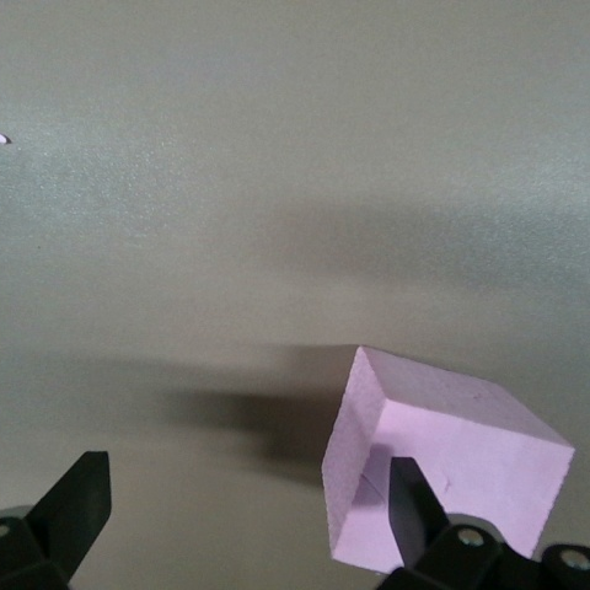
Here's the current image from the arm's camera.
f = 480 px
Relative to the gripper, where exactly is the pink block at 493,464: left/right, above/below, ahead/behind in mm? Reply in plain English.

78 millimetres to the right, 12 millimetres up and 13 millimetres back from the fingertips.

